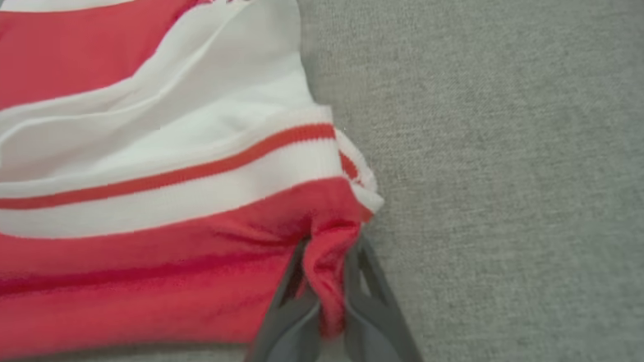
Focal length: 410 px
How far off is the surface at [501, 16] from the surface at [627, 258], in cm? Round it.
11 cm.
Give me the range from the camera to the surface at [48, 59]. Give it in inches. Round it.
8 in.
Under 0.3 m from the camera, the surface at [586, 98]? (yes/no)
Yes.
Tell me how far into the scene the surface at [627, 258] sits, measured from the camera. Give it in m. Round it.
0.10 m.
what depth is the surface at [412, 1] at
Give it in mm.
188 mm.
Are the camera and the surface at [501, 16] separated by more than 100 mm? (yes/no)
Yes.
